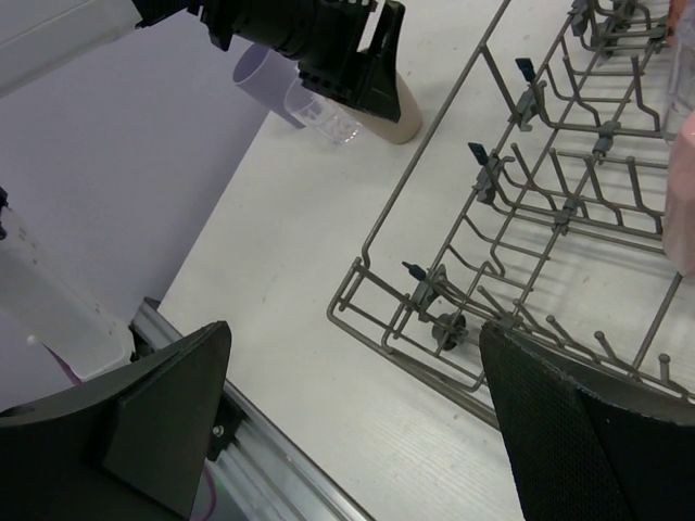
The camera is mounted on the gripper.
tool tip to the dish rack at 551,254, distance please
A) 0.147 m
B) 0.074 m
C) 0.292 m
C)
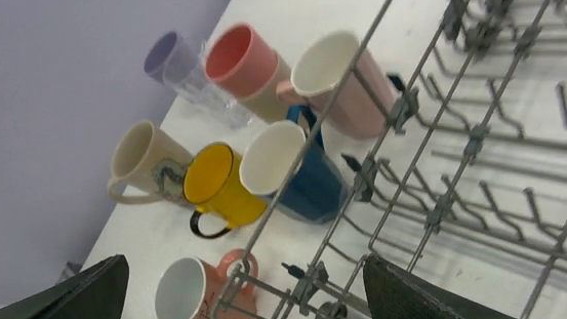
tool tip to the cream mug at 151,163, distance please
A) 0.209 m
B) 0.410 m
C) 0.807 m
B)
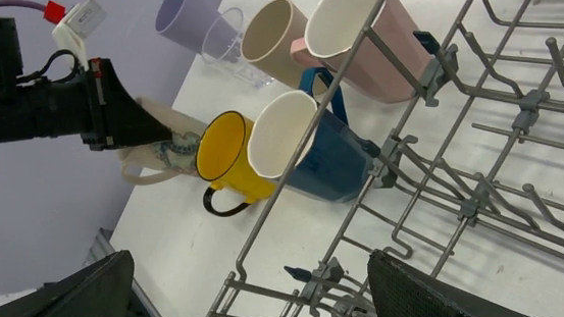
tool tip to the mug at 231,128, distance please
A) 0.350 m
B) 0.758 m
A)
